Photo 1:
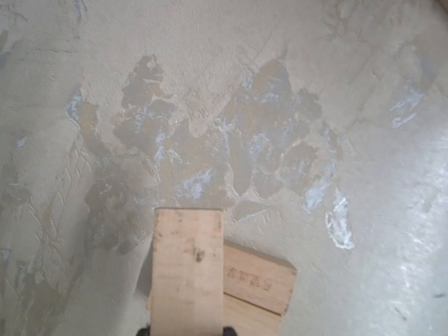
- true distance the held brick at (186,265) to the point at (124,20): 16.5 cm
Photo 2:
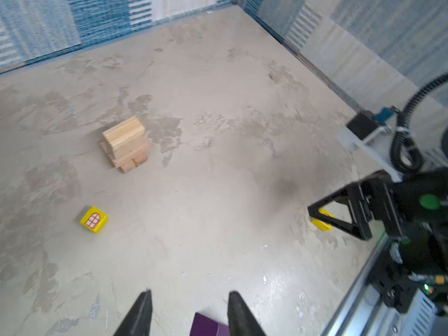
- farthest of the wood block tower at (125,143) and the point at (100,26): the point at (100,26)
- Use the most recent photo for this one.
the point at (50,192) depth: 29.6 cm
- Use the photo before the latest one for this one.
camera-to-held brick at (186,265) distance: 9.0 cm
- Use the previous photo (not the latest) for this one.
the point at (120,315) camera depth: 16.7 cm
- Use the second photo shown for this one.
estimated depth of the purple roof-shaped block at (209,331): 28.2 cm
